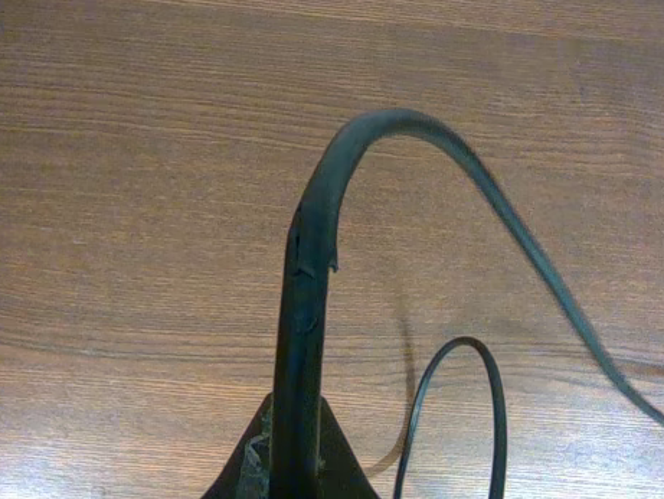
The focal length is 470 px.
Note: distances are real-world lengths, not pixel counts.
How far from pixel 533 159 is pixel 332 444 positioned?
34.8cm

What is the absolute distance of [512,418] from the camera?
1.155 ft

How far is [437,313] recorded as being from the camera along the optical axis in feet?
1.154

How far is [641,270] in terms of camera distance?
1.210ft

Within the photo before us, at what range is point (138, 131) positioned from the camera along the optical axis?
340mm

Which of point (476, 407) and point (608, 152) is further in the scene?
point (608, 152)

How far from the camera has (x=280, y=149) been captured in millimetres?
349

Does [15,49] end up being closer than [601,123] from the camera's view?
Yes

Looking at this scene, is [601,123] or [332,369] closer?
[332,369]

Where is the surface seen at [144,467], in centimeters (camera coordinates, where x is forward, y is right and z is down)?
(32.5, -13.5, 15.7)

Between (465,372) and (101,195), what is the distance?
0.982 ft

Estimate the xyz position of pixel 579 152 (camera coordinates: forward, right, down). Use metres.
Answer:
(0.371, 0.191, -0.075)

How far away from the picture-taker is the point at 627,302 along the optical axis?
0.366m

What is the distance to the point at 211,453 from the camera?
0.330 metres

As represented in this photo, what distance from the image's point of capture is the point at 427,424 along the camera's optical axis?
0.346 m

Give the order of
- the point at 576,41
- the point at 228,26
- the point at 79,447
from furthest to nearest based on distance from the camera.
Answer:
the point at 576,41, the point at 228,26, the point at 79,447

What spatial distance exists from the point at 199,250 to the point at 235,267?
0.029m

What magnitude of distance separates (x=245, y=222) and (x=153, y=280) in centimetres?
7.9

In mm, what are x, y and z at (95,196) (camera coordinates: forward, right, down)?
(334, -174, -39)

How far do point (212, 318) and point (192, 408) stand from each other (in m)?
0.067

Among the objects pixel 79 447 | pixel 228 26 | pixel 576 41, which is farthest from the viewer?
pixel 576 41

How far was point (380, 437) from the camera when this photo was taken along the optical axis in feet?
1.123

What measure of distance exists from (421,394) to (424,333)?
0.044m
